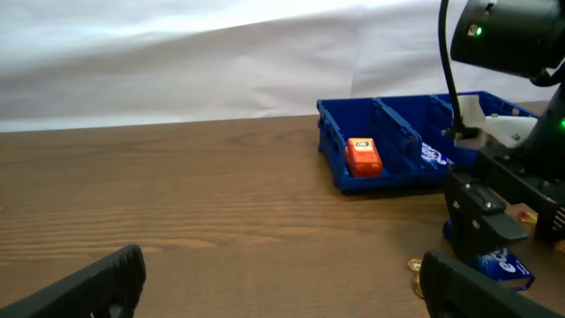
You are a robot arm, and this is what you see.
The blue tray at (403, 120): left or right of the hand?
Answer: right
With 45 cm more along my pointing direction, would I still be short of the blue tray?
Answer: no
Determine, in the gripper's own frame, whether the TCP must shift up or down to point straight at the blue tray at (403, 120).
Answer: down
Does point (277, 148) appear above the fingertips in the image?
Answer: yes
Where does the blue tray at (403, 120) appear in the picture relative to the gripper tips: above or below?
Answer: above
